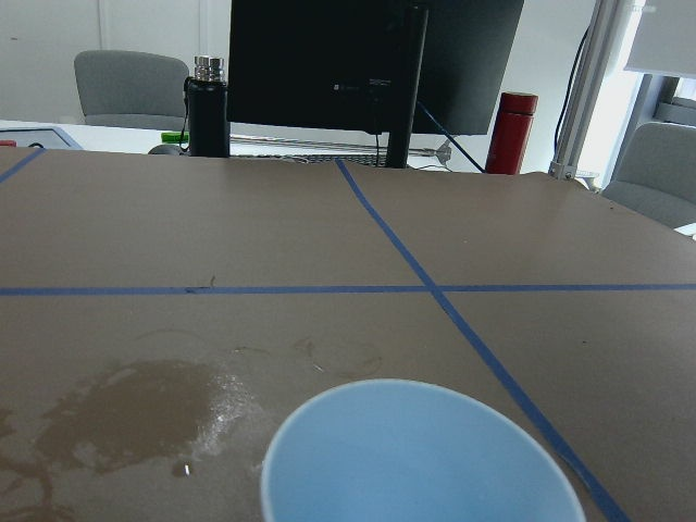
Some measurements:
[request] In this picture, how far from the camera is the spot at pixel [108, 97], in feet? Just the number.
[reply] 6.7
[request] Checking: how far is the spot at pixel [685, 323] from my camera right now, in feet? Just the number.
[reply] 1.3
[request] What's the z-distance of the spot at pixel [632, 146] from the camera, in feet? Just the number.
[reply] 6.5
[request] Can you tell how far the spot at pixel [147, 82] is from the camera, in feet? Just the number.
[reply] 6.8
